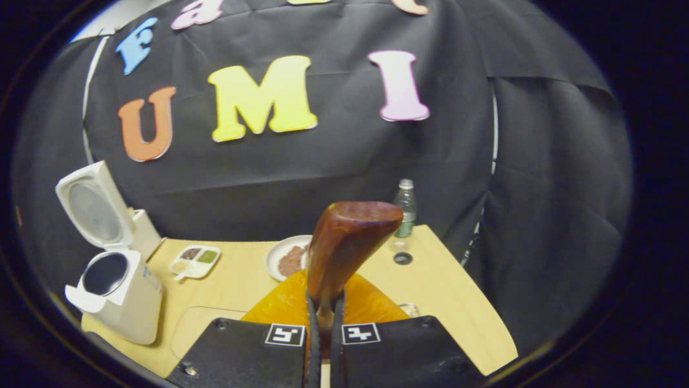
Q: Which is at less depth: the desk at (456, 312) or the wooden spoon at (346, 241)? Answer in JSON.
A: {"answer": "wooden spoon"}
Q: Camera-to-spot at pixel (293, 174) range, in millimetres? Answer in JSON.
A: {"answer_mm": 661}
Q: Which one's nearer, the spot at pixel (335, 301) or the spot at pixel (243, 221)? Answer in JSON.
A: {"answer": "spot at pixel (335, 301)"}
